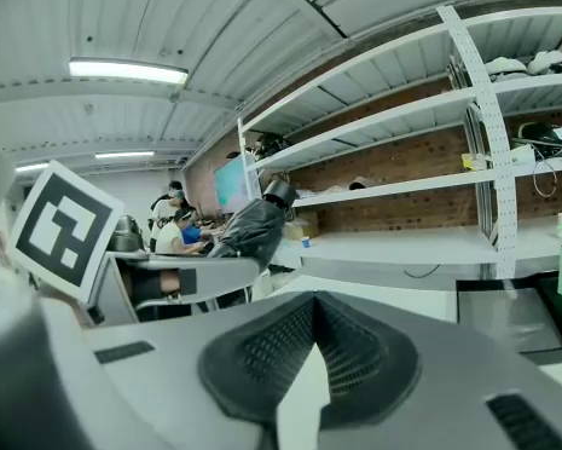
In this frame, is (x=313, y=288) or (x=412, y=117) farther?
(x=412, y=117)

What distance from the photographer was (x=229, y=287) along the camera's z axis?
158 mm

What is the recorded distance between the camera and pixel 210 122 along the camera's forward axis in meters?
3.503

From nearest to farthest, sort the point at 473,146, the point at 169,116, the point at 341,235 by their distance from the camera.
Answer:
the point at 473,146 < the point at 341,235 < the point at 169,116

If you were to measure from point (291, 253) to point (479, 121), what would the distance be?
186.3cm

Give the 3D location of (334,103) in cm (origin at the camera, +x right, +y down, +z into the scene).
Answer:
(44.6, -110.1, 138.5)

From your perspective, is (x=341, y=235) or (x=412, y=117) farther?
(x=341, y=235)

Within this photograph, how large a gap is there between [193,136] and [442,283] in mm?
5163

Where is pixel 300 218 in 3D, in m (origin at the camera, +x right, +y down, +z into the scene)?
(0.214, -0.074, 2.049)

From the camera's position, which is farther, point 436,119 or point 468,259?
point 436,119

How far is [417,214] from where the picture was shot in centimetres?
128.4

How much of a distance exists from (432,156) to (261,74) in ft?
8.033

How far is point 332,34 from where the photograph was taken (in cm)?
121.6

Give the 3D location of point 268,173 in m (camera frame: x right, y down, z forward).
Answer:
(-0.185, -0.728, 2.561)

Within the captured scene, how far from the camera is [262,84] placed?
236.4 cm

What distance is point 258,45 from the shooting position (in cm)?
157.1

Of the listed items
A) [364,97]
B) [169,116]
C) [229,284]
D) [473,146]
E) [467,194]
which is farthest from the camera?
[169,116]

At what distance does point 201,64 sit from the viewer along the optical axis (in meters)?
1.747

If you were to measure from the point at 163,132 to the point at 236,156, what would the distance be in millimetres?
2403

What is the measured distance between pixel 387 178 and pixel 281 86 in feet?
5.912

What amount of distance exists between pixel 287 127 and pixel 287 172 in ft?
1.889

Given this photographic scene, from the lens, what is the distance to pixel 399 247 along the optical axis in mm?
1089

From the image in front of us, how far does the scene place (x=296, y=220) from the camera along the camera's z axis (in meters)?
1.961
